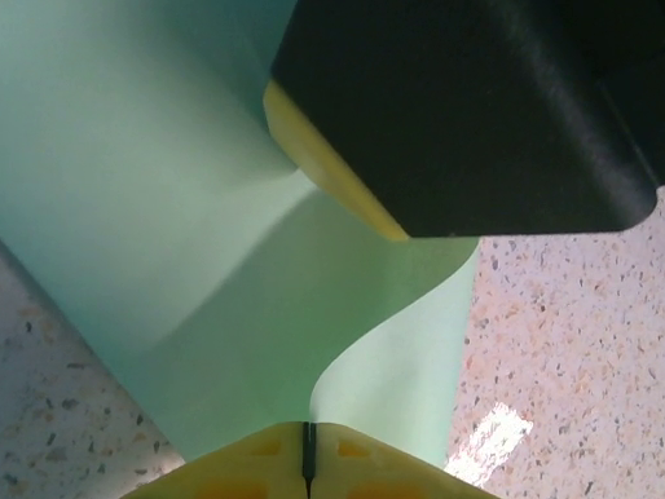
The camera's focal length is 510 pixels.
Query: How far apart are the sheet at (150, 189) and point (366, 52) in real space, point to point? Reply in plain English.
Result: ~5.9 cm
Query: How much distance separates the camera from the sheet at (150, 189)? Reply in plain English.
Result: It's roughly 10.5 cm from the lens.
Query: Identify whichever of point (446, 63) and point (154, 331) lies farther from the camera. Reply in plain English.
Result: point (154, 331)
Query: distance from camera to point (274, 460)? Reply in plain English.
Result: Somewhere near 7.4 cm.
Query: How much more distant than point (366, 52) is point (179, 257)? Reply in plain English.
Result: Close to 4.1 cm.
